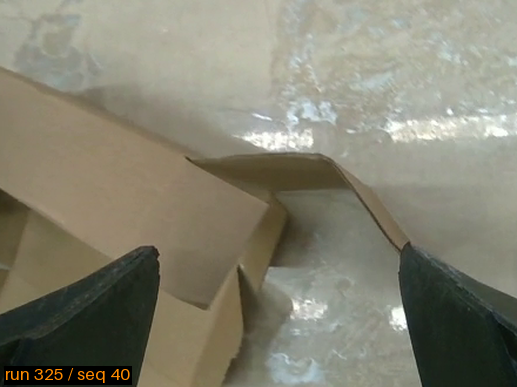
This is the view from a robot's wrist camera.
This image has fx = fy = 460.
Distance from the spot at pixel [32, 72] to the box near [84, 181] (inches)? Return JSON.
{"value_in": 7.8}
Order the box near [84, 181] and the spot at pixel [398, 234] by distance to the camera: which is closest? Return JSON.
{"value": "box near [84, 181]"}
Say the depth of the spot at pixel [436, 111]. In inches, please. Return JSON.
{"value_in": 9.0}
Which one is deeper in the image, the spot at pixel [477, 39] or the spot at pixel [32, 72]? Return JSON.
{"value": "spot at pixel [32, 72]"}
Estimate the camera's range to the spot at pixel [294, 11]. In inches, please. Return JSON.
{"value_in": 10.3}
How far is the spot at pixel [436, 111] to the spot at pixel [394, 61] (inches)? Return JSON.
{"value_in": 1.4}
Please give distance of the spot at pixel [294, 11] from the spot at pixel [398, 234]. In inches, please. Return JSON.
{"value_in": 5.4}
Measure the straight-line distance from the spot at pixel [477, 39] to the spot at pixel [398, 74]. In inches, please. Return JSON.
{"value_in": 1.6}
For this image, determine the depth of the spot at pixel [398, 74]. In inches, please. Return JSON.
{"value_in": 9.3}
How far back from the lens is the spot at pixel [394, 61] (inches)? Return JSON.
{"value_in": 9.4}
